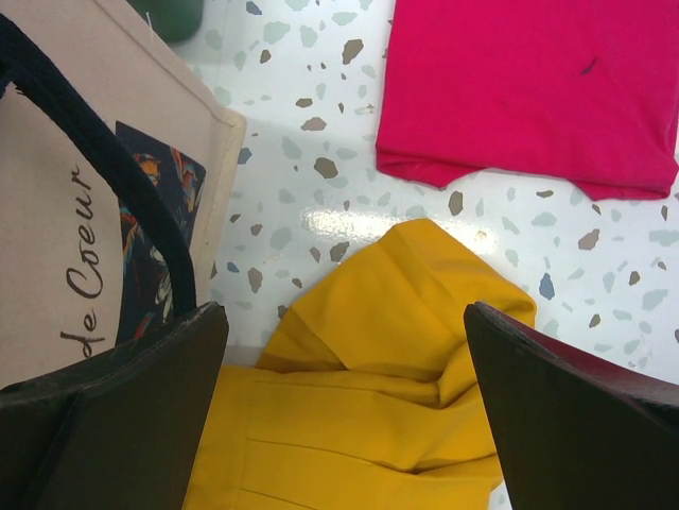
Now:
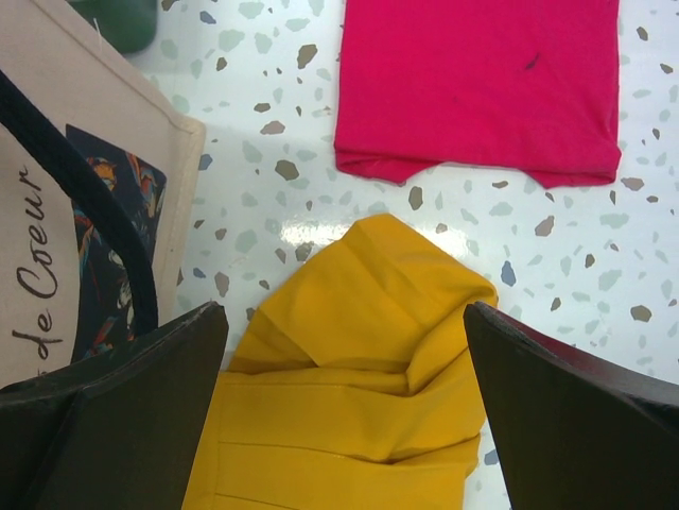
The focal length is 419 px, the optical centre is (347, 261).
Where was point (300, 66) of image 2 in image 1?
[345, 61]
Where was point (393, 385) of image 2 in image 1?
[423, 394]
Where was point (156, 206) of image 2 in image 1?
[195, 200]
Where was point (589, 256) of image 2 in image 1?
[634, 273]
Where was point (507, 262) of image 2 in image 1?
[547, 275]
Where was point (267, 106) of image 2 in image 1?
[309, 102]
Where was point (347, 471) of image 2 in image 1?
[372, 477]
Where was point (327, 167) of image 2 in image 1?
[367, 167]
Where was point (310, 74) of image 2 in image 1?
[354, 71]
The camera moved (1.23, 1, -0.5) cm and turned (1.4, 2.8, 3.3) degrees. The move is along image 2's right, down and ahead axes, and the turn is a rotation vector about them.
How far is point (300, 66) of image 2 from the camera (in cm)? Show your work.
In image 1: (345, 61)
Lens distortion: small
Without the rotation = (345, 61) rotated by (-1.4, -2.8, -3.3) degrees = (314, 74)
Parallax in x = 314 - 300 = 14 px
Pixels from centre = 314 - 347 = -33 px
Depth = (focal length · move right - pixels from centre · move ahead) / parallax = (419 · 1.23 - (-33) · (-0.5)) / 14 = (515.37 - 16.5) / 14 = 498.87 / 14 = 35.6 cm
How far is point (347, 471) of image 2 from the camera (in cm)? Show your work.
In image 1: (372, 477)
Lens distortion: small
Without the rotation = (372, 477) rotated by (-1.4, -2.8, -3.3) degrees = (365, 488)
Parallax in x = 365 - 347 = 18 px
Pixels from centre = 365 - 347 = 18 px
Depth = (focal length · move right - pixels from centre · move ahead) / parallax = (419 · 1.23 - 18 · (-0.5)) / 18 = (515.37 - (-9)) / 18 = 524.37 / 18 = 29.1 cm
